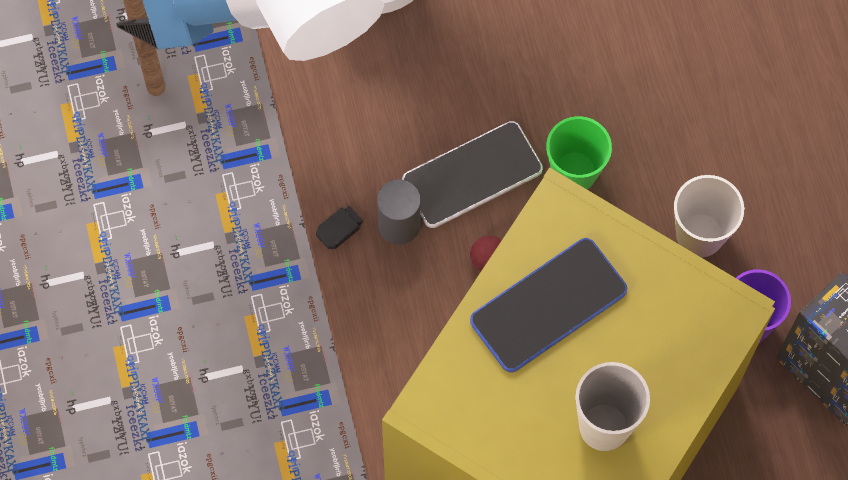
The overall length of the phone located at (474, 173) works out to 0.4 ft.
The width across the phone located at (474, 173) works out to 0.2 ft.
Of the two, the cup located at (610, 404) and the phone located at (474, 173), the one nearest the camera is the cup.
